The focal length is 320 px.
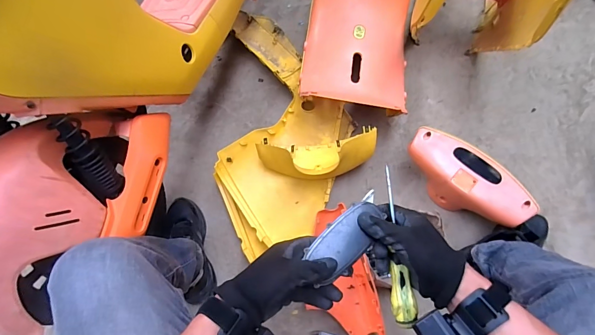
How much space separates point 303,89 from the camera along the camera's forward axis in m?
0.85

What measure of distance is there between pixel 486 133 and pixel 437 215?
14.57 inches

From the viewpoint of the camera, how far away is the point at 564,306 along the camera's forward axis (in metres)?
0.37

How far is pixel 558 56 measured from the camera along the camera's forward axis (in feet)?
3.48

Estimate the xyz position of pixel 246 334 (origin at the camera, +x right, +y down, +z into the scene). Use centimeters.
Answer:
(-5.7, 18.7, 35.4)

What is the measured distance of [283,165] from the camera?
0.82m

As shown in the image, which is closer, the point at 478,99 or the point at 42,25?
the point at 42,25

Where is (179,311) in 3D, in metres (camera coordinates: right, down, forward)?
(-0.140, 0.171, 0.376)

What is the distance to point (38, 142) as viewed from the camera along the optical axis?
514 mm

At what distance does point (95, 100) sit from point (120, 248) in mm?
300

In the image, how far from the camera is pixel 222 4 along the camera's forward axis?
798 millimetres

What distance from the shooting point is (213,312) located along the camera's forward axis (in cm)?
34.1

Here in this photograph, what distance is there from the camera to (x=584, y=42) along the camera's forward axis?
1.09 metres

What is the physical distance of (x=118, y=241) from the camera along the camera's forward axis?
0.39 m

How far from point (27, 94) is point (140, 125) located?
0.21m

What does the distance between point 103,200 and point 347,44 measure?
0.73 metres

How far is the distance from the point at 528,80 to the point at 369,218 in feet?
3.18

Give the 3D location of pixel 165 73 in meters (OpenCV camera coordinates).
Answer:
(-0.276, -0.196, 0.663)

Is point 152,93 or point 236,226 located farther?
point 236,226

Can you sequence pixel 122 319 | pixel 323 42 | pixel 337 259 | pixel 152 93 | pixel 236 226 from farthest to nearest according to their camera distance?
pixel 323 42 → pixel 236 226 → pixel 152 93 → pixel 337 259 → pixel 122 319

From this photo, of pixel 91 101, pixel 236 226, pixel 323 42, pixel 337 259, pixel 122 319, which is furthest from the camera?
pixel 323 42

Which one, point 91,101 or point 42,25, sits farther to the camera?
point 91,101

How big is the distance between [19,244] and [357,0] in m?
0.99
